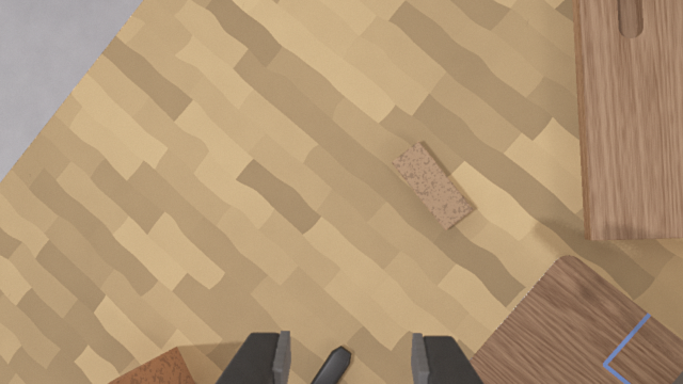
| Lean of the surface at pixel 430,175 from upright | 90 deg |
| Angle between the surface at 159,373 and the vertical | 0 deg |
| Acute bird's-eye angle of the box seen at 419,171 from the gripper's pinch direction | 51 deg |
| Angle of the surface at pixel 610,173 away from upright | 90 deg |
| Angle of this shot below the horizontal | 81 deg |
